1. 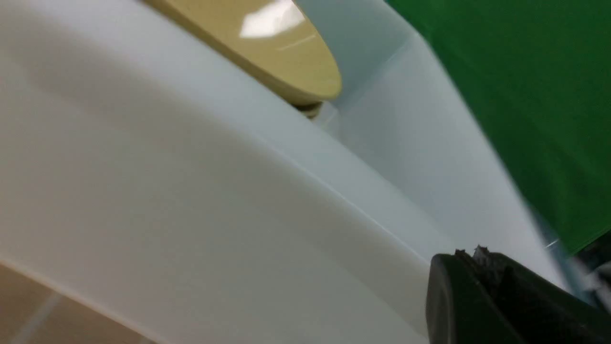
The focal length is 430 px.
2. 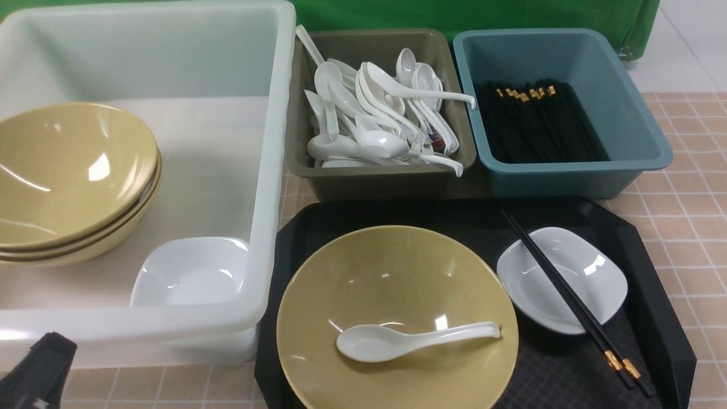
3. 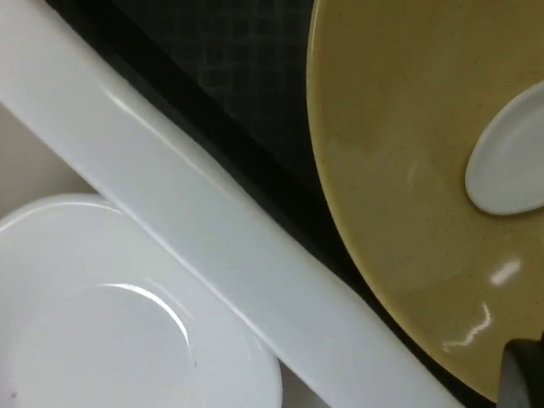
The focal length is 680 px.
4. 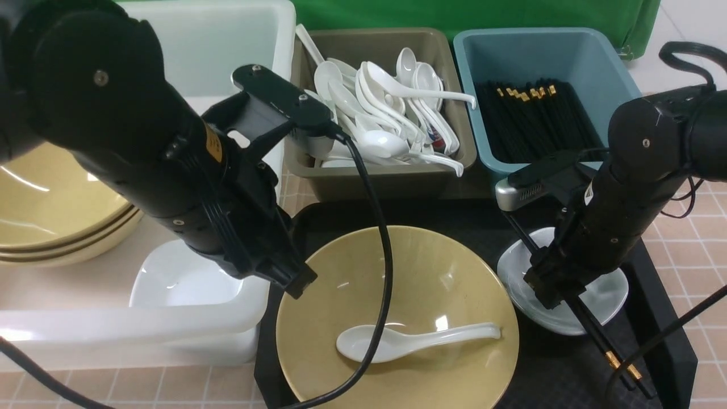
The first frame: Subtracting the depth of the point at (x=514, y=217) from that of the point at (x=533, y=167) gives 16.8 inches.
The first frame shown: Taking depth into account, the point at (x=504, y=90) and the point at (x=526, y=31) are 3.5 inches apart.
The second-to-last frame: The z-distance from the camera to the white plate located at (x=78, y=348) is 10.1 inches.
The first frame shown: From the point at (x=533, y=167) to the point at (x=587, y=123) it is 4.0 inches.
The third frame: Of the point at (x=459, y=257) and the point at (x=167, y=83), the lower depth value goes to the point at (x=459, y=257).
